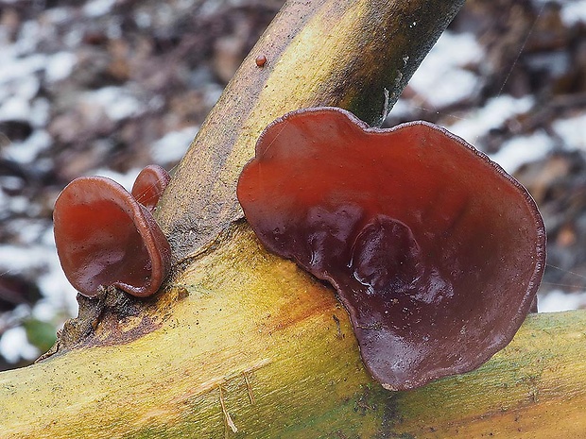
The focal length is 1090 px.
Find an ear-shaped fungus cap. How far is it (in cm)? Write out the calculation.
Location: (400, 238)
Edges: (264, 133), (519, 326)
Apparent size = sqrt((519 - 264)^2 + (326 - 133)^2) = 320 px
Physical size: about 6.0 cm
Depth = focal length * physical size / apparent size = 1090 * 6.0 / 320 = 20.4 cm
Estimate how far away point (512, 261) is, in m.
0.196
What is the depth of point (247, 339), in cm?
19.7
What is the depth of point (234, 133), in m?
0.224
